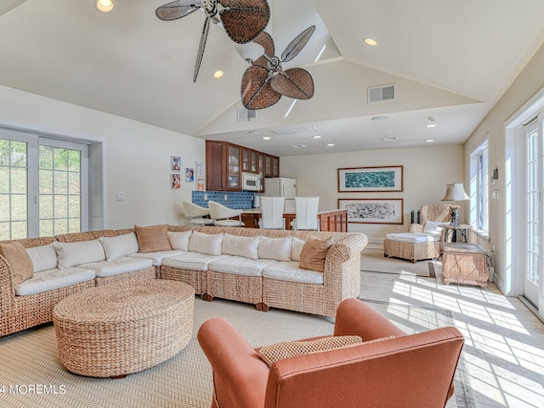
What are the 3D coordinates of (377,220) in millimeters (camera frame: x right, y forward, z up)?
(2658, 7601, -410)

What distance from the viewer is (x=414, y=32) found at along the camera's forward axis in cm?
281

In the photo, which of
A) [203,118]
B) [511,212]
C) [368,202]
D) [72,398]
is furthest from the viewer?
[368,202]

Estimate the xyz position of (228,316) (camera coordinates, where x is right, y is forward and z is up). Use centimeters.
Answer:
(-43, 307, -114)

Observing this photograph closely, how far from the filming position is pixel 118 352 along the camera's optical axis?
79.1 inches

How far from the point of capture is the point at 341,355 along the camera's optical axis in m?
0.81

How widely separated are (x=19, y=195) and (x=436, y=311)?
4.95 m

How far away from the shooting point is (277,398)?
76cm

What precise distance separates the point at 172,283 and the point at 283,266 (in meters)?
1.16

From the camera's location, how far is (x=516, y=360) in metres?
2.16

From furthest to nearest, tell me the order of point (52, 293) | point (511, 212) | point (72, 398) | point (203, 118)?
point (203, 118) → point (511, 212) → point (52, 293) → point (72, 398)

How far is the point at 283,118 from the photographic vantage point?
4916mm

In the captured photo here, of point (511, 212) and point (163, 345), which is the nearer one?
point (163, 345)

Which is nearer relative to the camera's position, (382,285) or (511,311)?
(511,311)

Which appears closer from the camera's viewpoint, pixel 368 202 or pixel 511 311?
pixel 511 311

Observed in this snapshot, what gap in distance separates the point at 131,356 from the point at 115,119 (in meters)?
3.69

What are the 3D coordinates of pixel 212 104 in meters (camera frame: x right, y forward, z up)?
(-1.00, 5.13, 1.68)

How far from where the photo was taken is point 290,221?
519 cm

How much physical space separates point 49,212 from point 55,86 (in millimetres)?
1617

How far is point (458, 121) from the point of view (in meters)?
4.67

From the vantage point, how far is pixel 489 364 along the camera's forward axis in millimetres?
2114

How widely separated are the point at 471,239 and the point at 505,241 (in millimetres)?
2556

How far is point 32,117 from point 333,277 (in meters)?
3.93
